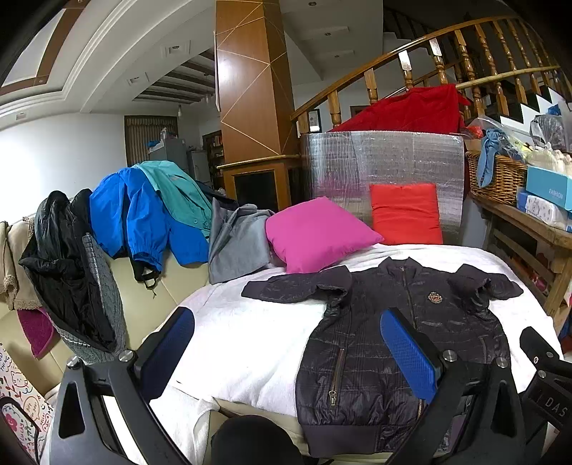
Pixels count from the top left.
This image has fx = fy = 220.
Depth of the spot at pixel (224, 108) minus depth of the jacket at (372, 334)?
A: 647 millimetres
B: 323 millimetres
C: 81 millimetres
D: 162 millimetres
Answer: A
Depth of the spot at pixel (405, 394) from the viewer?
A: 505 millimetres
B: 269 millimetres
Answer: B
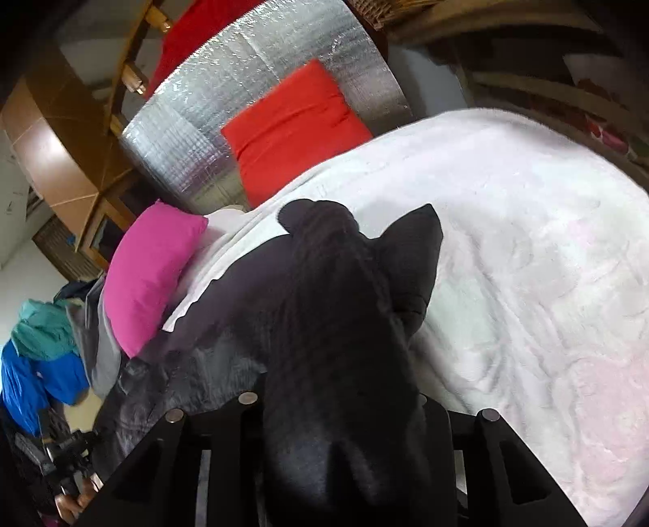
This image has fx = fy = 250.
Depth of the pillow at (149, 276) minus depth of the spot at pixel (467, 121)?
A: 117 millimetres
B: 245 millimetres
C: 56 millimetres
D: 26 millimetres
Answer: A
Depth of the spot at pixel (446, 173) from the viewer?
A: 126 millimetres
B: 468 millimetres
C: 242 millimetres
D: 902 millimetres
Answer: C
